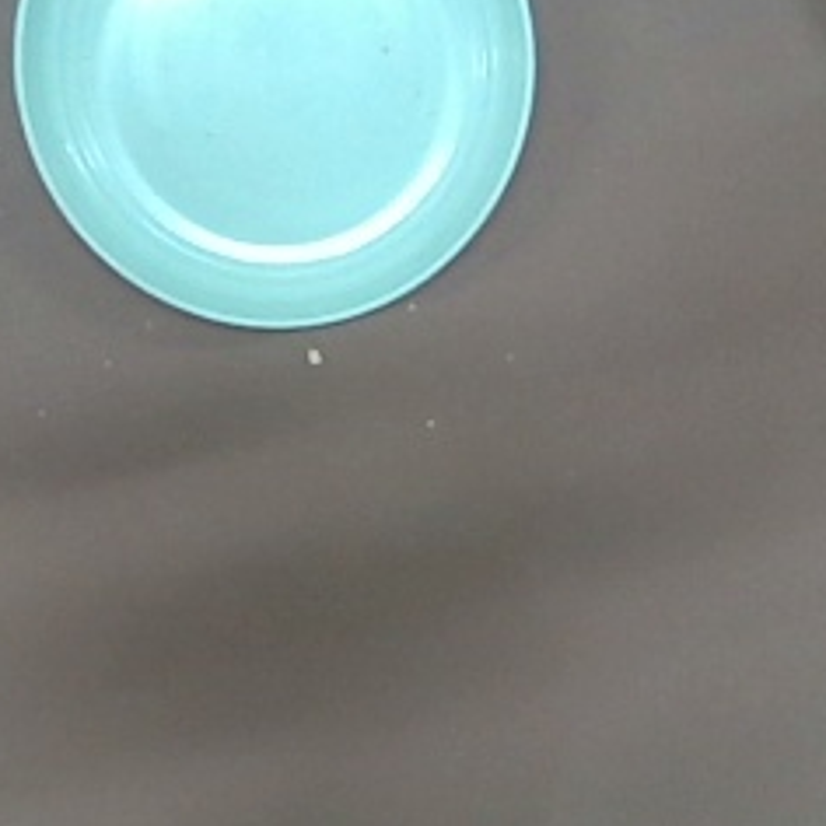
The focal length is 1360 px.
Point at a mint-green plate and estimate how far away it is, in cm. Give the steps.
Location: (271, 54)
Endpoints: (15, 61), (533, 61)
Span in the image = 533 - 15 = 518 px
Physical span ~ 20.0 cm
Distance = focal length * physical span / span in the image = 1360 * 20.0 / 518 = 52.5 cm
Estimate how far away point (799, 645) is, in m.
0.629
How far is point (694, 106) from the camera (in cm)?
56.0
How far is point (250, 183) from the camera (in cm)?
54.9
